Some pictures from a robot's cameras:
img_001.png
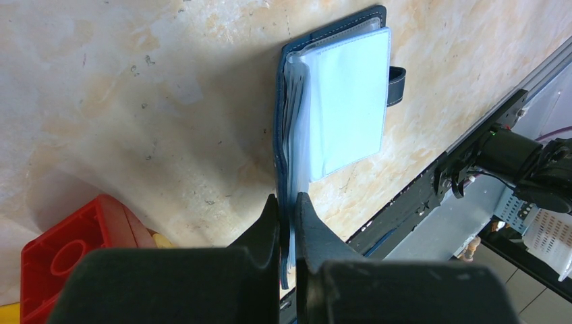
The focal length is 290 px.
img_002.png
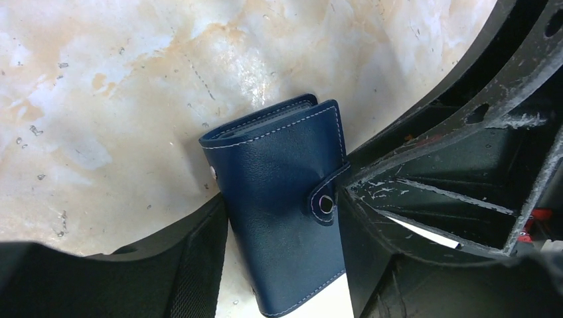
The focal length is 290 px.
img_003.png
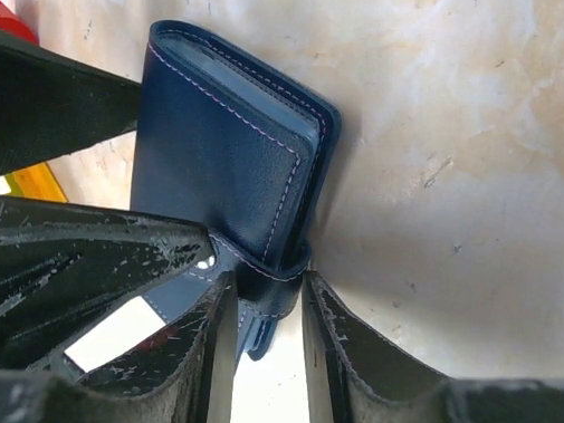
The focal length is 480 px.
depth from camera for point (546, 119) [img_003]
about 9.5 centimeters

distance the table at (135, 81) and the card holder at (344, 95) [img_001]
about 11.1 centimeters

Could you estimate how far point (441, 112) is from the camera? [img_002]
about 14.2 centimeters

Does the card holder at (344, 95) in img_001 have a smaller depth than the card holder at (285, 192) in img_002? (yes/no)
no

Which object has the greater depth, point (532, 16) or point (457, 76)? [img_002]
point (457, 76)

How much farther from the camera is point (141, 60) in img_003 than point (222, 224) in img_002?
6.8 centimeters

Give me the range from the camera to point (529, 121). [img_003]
about 9.8 centimeters

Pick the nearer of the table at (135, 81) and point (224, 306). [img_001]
point (224, 306)

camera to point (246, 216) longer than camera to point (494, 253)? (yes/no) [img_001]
no

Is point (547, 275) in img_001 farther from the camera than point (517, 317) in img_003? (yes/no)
yes

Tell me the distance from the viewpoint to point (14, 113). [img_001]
about 10.0 centimeters

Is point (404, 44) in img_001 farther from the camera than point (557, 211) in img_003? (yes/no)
yes

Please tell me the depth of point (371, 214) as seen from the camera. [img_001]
about 33.0 centimeters

